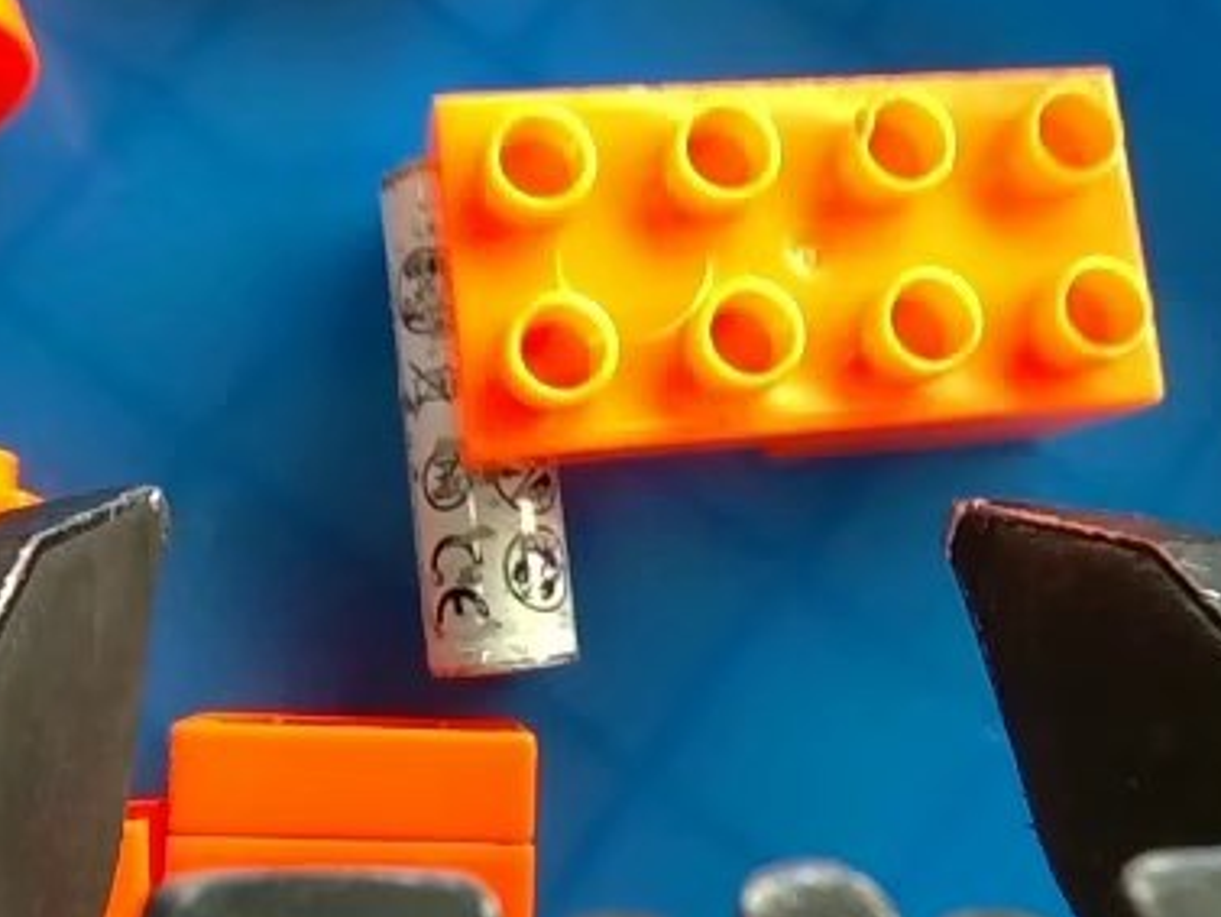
(1) Is it wrong to say that the batteries near column 480, row 510 sits right of the long orange brick near column 791, row 270 from the camera's point of view?
Solution: yes
(2) If objects were handed over in order from the top of the image to the bottom, which of the batteries near column 480, row 510 or the long orange brick near column 791, row 270 would be handed over last?
Solution: the batteries
(3) If someone looked at this image through the back of the sheet, on which side of the batteries near column 480, row 510 would they see the long orange brick near column 791, row 270, right or left?
Solution: left
